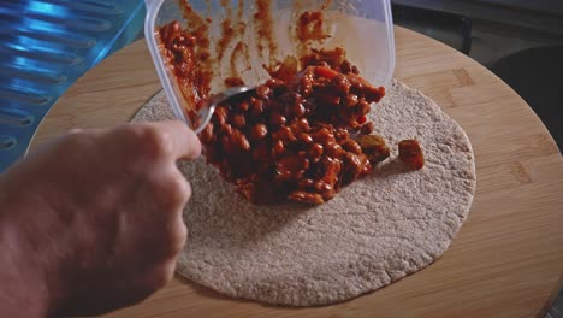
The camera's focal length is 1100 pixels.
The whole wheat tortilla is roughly 22 cm across.
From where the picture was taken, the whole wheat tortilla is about 79 cm away.
